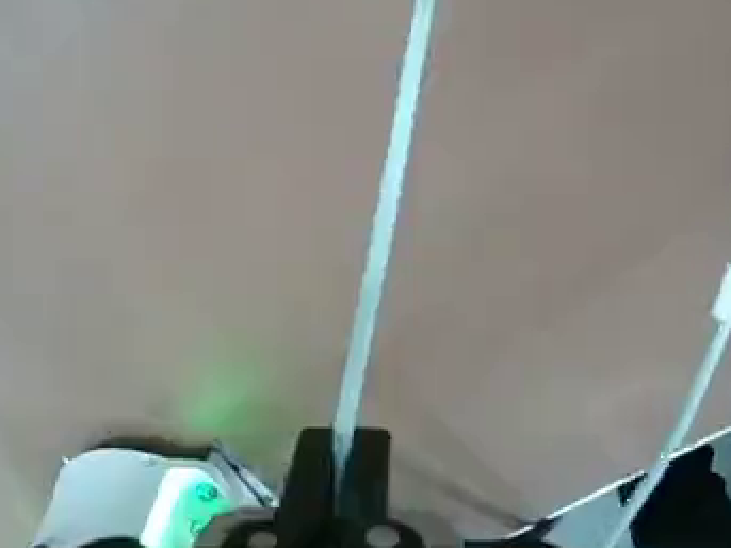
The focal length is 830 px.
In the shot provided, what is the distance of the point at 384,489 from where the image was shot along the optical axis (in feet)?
0.426

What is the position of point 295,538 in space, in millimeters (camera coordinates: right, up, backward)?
(-9, -36, -116)

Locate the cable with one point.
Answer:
(393,169)

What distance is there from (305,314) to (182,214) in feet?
0.359

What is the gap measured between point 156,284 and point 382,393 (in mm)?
179

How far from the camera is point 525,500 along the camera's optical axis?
2.109ft

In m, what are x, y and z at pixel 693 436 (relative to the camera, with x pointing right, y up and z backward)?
(0.230, -0.113, -0.580)

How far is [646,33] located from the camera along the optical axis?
44.4 cm

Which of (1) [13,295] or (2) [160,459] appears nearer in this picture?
(1) [13,295]

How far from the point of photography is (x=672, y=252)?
1.678ft

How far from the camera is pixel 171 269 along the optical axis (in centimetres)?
58.3

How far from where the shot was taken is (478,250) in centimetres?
53.4

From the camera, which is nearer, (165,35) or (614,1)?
(614,1)

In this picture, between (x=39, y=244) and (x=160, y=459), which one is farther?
(x=160, y=459)

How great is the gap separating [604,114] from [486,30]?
8.4 centimetres

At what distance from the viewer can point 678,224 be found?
0.501m

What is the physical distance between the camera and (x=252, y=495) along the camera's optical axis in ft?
2.211

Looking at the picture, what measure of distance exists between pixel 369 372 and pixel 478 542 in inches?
6.65
